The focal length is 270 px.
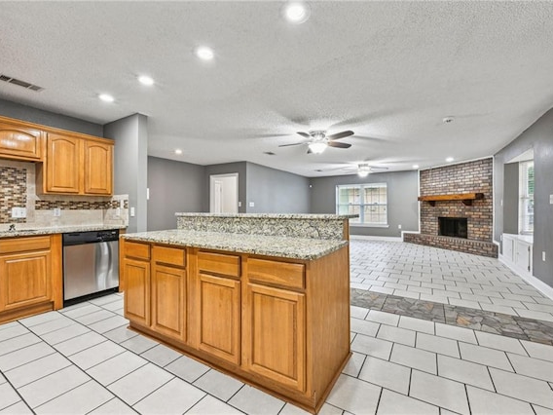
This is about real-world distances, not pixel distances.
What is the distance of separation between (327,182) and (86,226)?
8.22 metres

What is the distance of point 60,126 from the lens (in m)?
3.54

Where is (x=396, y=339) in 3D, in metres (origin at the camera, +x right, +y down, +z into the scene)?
(1.06, 1.16, 2.34)

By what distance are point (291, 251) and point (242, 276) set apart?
0.42 metres

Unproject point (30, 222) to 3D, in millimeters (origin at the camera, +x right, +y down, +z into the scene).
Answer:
(-3092, 190, 3363)

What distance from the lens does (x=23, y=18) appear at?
1790mm

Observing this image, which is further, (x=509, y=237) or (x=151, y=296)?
(x=509, y=237)

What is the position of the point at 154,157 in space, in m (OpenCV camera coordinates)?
(-2.97, -1.22, 6.49)

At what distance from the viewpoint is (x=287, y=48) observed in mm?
2109

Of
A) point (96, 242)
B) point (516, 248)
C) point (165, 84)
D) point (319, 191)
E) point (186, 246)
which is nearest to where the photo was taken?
point (186, 246)

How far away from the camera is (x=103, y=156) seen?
147 inches

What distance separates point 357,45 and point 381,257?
4943mm

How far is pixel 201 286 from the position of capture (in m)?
1.95

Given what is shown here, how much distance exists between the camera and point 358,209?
975cm

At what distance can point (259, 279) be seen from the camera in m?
1.68

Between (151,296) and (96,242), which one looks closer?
(151,296)

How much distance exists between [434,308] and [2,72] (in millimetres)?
4977

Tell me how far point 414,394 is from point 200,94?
10.7 ft

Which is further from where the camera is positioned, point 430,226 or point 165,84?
point 430,226

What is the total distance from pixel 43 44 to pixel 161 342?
256cm

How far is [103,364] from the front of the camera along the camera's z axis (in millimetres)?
1970

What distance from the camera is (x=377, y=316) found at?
283 cm

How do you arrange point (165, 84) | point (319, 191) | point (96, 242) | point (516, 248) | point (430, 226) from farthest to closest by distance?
point (319, 191) → point (430, 226) → point (516, 248) → point (96, 242) → point (165, 84)
